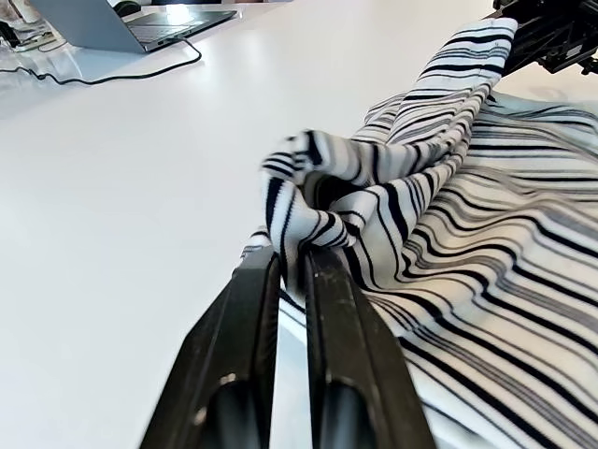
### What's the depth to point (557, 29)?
186 millimeters

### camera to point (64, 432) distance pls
119 millimeters

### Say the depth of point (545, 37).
189 millimeters

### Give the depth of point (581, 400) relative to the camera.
98 millimeters

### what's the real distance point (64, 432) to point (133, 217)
136 millimeters

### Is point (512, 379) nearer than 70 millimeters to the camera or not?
No

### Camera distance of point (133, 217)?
209 millimeters

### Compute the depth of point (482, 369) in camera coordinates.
106 millimeters

